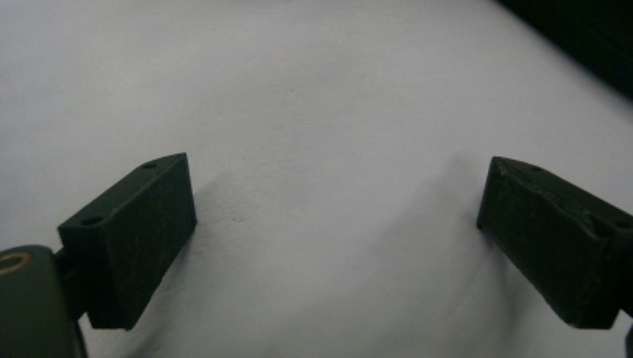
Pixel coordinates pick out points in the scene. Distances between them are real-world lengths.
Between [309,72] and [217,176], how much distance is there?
5.4cm

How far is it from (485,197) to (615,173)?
62 millimetres

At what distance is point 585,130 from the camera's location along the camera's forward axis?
11.8 centimetres

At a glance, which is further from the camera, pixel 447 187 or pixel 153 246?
pixel 447 187

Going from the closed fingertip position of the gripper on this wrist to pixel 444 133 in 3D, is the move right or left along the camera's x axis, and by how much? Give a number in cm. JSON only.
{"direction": "right", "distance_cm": 4.1}

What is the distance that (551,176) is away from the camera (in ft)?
0.243

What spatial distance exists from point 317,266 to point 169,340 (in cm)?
4.4

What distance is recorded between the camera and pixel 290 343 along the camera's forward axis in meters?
0.086

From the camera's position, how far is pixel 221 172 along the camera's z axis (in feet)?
0.348

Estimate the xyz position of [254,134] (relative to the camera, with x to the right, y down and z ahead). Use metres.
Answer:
(-0.022, -0.015, 0.112)

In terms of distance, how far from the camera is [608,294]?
0.057 meters

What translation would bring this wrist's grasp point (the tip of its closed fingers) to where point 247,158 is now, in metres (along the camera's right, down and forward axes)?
(-0.028, -0.002, 0.001)

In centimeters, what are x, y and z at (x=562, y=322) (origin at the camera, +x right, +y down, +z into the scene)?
(6.8, 4.0, 8.9)

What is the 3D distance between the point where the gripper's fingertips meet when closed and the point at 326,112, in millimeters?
22

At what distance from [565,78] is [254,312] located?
145 millimetres

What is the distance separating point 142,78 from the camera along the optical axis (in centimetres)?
12.1

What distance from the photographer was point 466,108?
0.120m

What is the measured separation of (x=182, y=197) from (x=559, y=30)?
0.525 ft

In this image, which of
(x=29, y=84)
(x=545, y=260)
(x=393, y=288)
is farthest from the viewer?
(x=29, y=84)

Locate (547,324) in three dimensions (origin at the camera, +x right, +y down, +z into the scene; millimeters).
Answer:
(64, 40, 90)

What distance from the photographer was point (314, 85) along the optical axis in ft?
0.401

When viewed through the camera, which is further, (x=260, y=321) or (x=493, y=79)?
(x=493, y=79)

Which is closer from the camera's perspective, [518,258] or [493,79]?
[518,258]

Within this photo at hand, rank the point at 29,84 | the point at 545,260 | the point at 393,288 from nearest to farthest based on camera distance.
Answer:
1. the point at 545,260
2. the point at 393,288
3. the point at 29,84

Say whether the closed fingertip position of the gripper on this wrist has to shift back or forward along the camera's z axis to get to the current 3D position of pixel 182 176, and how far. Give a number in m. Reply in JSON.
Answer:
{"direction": "back", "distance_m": 0.024}

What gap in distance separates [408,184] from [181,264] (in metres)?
0.074

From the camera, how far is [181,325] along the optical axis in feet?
0.284
